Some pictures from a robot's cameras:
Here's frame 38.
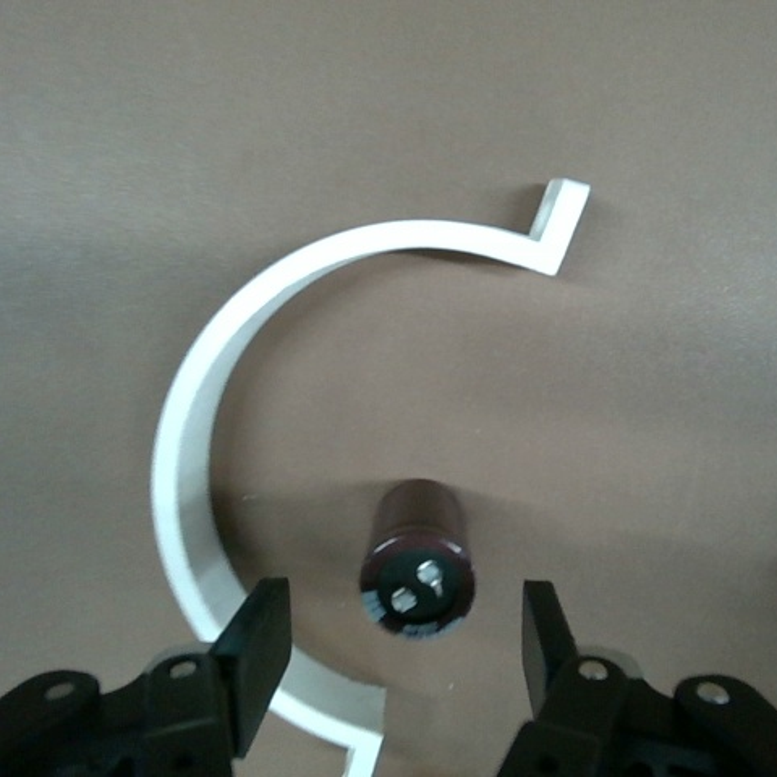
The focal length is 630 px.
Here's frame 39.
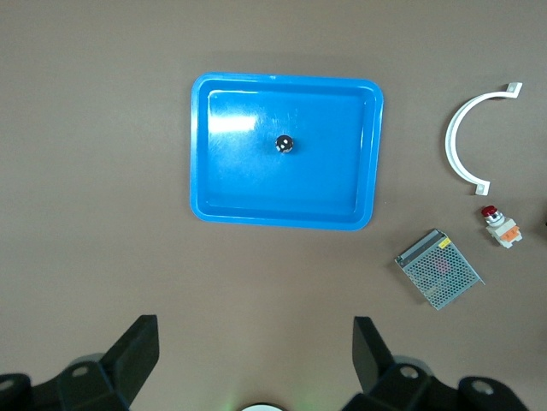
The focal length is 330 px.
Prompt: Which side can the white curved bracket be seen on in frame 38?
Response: left

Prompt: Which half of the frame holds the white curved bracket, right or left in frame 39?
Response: right

